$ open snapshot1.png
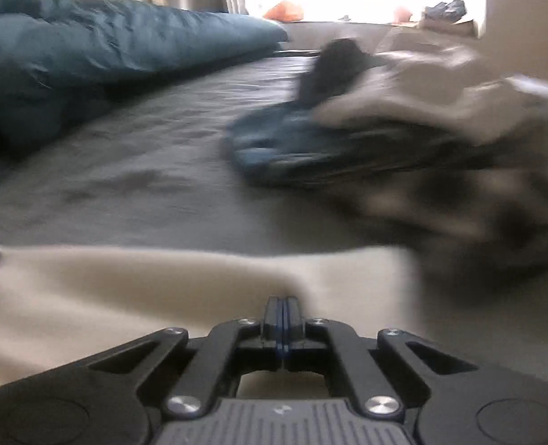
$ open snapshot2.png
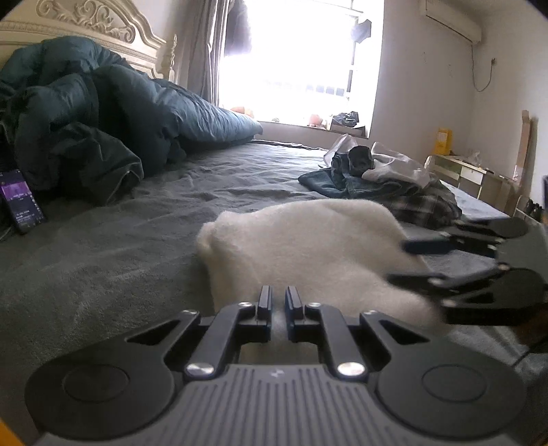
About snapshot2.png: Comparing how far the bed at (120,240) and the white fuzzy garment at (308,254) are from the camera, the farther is the bed.
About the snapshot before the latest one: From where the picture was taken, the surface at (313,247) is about 9.4 inches away.
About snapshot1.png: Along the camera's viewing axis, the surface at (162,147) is 17.9 inches out.
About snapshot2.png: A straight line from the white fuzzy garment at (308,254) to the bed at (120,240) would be 10.1 inches long.
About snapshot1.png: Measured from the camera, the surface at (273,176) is 12.4 inches away.
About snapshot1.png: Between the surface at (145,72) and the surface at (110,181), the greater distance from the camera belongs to the surface at (145,72).
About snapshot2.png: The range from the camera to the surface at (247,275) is 6.7 inches.
